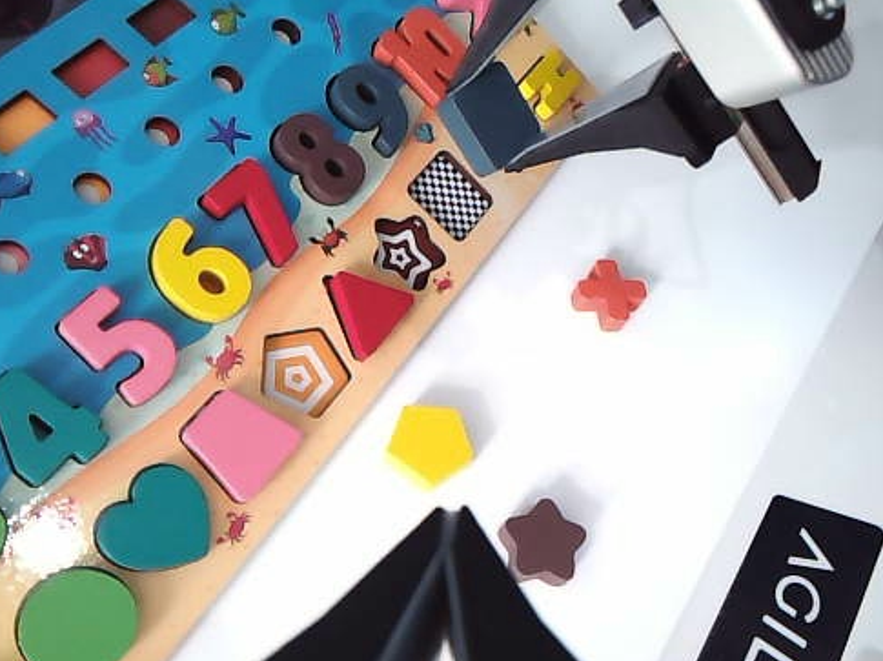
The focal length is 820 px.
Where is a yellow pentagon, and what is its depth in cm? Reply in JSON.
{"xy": [428, 447], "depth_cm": 39.3}
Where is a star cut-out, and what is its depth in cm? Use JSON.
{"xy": [541, 541], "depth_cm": 39.0}
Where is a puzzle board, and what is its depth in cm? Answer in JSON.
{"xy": [144, 332], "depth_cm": 34.9}
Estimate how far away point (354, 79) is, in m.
0.437
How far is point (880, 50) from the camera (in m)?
0.655
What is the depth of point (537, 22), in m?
0.534
